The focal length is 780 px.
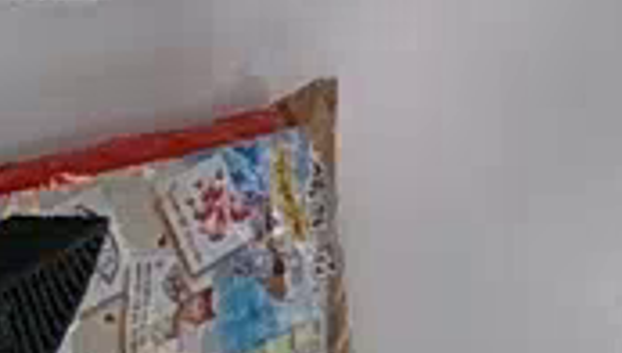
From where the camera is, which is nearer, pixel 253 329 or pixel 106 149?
pixel 106 149

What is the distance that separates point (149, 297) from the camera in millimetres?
305

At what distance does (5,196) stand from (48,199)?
14 mm

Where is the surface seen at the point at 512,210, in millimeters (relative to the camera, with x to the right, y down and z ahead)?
(125, 21, 483)

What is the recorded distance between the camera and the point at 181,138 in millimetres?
316

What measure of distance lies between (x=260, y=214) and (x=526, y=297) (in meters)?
0.237

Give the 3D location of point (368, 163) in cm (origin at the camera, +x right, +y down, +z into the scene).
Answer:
(3.1, -0.7, 41.0)

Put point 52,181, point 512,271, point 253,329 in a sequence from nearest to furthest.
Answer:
1. point 52,181
2. point 253,329
3. point 512,271

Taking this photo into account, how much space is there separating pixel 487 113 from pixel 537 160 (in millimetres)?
58

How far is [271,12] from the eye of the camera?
14.33 inches

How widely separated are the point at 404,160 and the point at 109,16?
0.179 m

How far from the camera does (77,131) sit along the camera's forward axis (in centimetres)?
31.9

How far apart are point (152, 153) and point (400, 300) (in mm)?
187

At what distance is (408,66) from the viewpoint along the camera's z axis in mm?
418

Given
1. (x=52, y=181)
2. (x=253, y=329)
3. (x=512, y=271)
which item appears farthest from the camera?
(x=512, y=271)

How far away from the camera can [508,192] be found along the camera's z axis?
0.478 meters

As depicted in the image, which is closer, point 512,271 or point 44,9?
point 44,9

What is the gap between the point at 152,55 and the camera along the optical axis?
0.333m

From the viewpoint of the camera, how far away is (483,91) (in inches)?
17.88

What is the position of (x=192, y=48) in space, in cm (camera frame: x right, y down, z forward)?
(-5.2, -5.7, 34.3)

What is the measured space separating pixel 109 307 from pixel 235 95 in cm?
11.3

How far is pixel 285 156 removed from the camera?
1.113ft
